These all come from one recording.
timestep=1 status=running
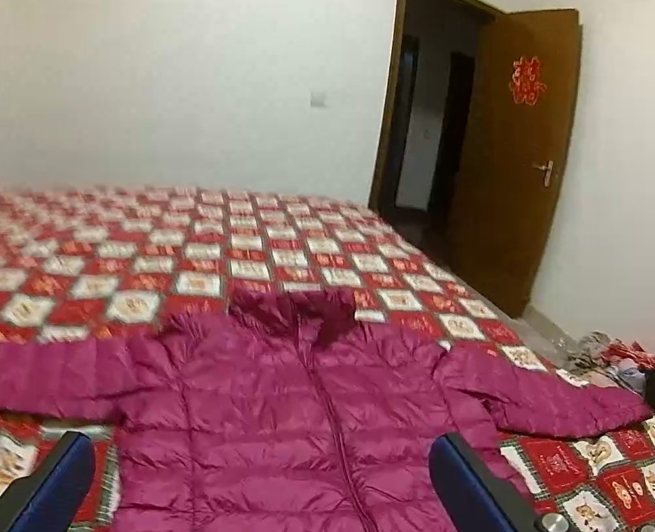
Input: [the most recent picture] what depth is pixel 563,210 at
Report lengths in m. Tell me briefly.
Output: Measured from the camera, pixel 563,210 is 1.90 metres away.
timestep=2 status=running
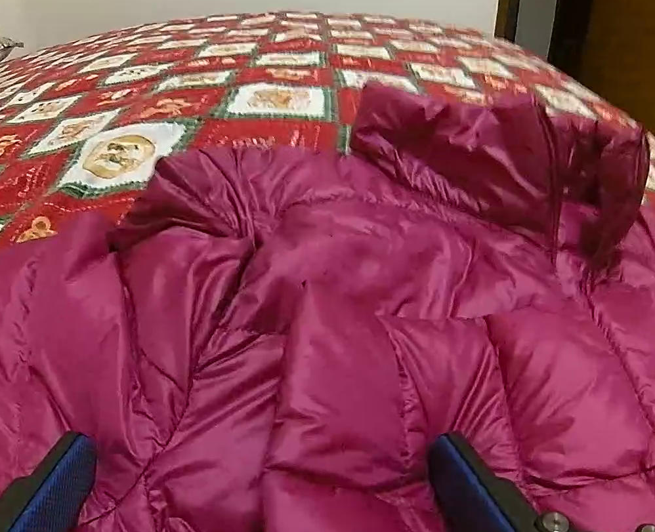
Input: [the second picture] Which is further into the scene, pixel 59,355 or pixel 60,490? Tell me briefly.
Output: As for pixel 59,355 and pixel 60,490, the farther away is pixel 59,355.
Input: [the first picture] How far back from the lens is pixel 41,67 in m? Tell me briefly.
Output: Along the camera's viewing axis, pixel 41,67 is 1.41 metres out.
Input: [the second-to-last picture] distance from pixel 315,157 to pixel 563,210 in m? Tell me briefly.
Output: Pixel 563,210 lies at a distance from pixel 315,157 of about 1.36 metres.
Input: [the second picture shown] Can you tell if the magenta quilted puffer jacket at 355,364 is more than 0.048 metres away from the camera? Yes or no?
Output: Yes
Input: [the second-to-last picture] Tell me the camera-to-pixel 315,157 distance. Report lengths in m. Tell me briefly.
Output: The range from the camera to pixel 315,157 is 2.10 metres.
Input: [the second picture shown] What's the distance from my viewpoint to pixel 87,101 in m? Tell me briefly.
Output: Pixel 87,101 appears at a camera distance of 0.38 metres.
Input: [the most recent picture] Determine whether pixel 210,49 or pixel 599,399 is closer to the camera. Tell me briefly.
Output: In the depth comparison of pixel 210,49 and pixel 599,399, the closer one is pixel 599,399.
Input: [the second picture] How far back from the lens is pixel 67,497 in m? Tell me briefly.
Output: Pixel 67,497 appears at a camera distance of 0.07 metres.
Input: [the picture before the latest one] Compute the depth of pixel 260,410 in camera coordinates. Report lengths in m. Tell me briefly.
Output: The range from the camera to pixel 260,410 is 0.41 metres.
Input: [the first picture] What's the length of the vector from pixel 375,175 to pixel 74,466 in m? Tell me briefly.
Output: As the crow flies, pixel 375,175 to pixel 74,466 is 2.27 metres.
